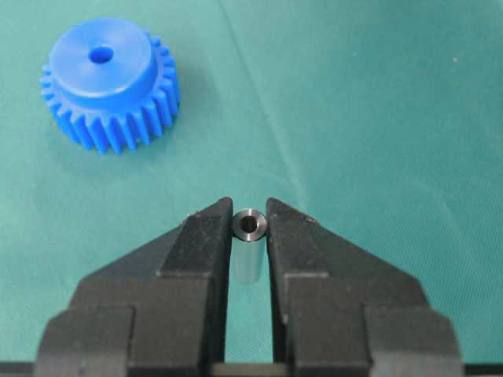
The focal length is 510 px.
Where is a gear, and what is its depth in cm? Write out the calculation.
Location: (108, 82)
Endpoints: (53, 114), (171, 55)
Span in pixels = √((171 − 53)² + (114 − 55)²) = 132 px
Physical span ≈ 7.6 cm
Depth = focal length × physical span / span in pixels = 510 × 7.6 / 132 = 29.4 cm
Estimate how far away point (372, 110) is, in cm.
32.1
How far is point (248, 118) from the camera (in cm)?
31.8
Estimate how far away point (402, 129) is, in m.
0.314
